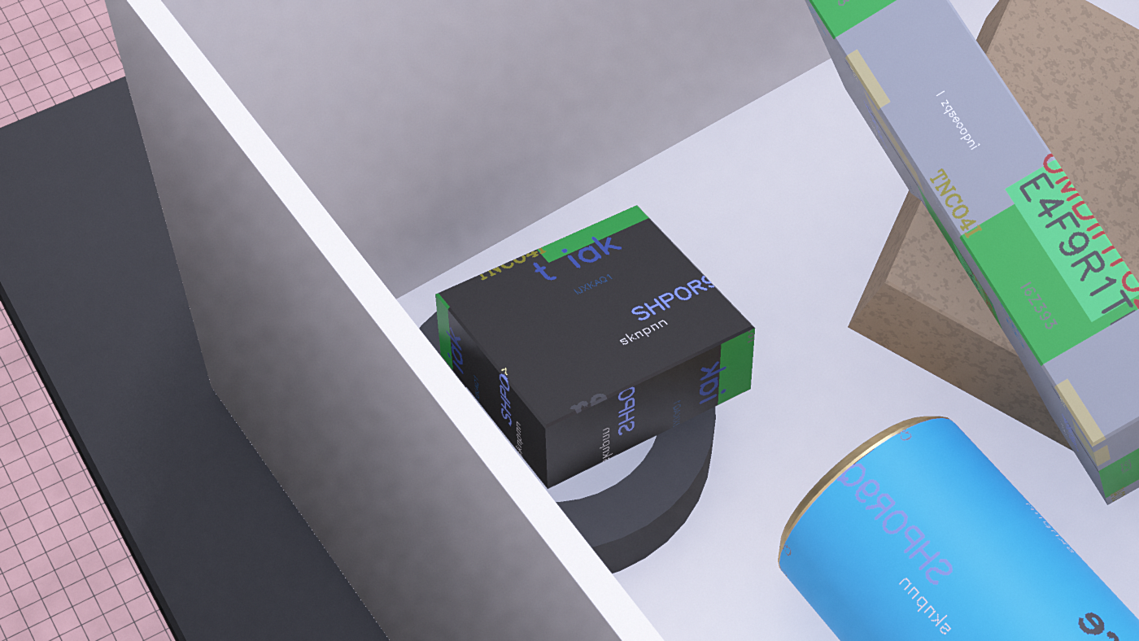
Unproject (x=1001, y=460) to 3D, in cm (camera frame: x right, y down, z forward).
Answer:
(15.1, 4.9, 70.7)

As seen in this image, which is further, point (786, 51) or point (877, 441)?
point (786, 51)

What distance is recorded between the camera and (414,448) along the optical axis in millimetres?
508

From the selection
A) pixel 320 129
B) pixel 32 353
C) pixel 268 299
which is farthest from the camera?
pixel 32 353

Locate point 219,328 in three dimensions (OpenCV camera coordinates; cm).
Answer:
(-11.4, 0.3, 65.7)

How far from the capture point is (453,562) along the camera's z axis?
1.750ft

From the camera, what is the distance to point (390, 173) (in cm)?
68.7

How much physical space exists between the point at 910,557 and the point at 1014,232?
10.3 centimetres

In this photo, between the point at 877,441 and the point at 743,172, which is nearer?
the point at 877,441

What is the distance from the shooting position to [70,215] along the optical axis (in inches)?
30.49

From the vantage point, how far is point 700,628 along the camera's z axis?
671 mm

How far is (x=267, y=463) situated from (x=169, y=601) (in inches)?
2.31

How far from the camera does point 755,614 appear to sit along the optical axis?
0.674m

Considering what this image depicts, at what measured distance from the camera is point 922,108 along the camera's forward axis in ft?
1.974

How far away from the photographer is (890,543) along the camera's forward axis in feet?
2.007

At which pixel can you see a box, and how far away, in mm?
(594, 344), 656 mm

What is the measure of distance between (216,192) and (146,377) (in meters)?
0.192

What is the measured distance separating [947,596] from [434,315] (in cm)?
21.3
